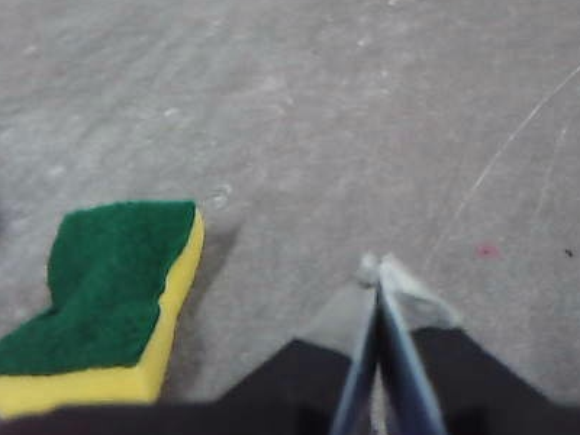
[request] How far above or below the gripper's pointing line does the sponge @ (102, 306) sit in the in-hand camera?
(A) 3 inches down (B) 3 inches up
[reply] A
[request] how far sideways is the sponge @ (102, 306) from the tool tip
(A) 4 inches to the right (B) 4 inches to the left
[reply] B
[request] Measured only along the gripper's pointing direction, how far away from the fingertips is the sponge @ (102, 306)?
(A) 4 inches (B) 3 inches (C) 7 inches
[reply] A
